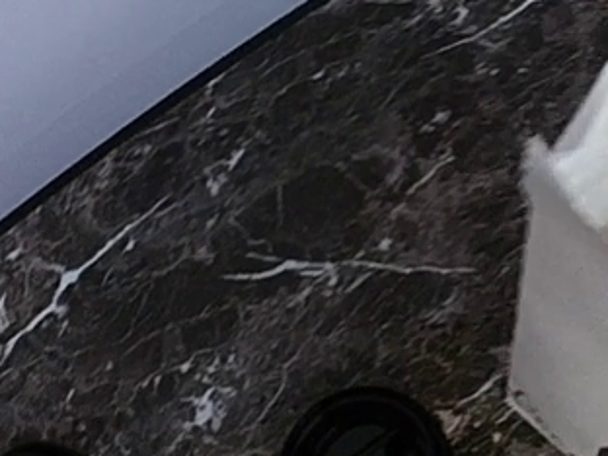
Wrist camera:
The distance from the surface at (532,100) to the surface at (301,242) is 197 millimetres.
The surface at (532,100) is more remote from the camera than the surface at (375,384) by 63 millimetres.
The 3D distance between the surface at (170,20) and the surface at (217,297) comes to 239 millimetres.
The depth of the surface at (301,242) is 460 millimetres.
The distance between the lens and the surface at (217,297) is 457 millimetres.
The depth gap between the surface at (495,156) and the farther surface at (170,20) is 87 millimetres.
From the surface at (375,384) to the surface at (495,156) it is 177 millimetres.
